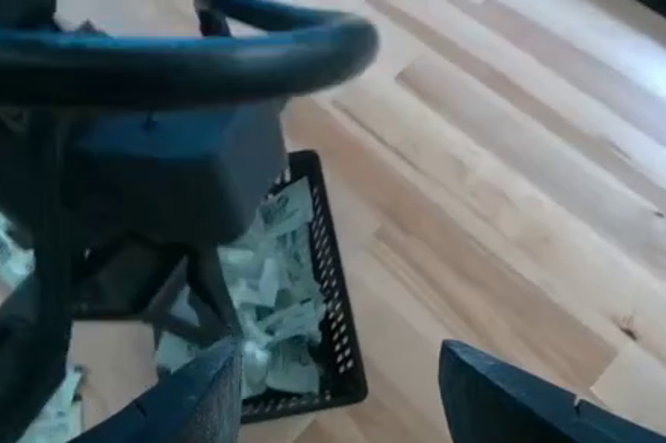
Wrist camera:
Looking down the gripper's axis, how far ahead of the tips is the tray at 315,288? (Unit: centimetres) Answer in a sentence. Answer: The forward distance from the fingertips along the gripper's axis to the tray at 315,288 is 18.5 cm.
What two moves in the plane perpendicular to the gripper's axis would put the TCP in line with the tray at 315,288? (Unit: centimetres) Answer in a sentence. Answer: To line the gripper up with the tray at 315,288 in its own frame, it should move 0.2 cm left and 6.0 cm down.
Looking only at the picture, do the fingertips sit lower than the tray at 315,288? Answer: Yes.
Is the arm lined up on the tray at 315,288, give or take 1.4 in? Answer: No
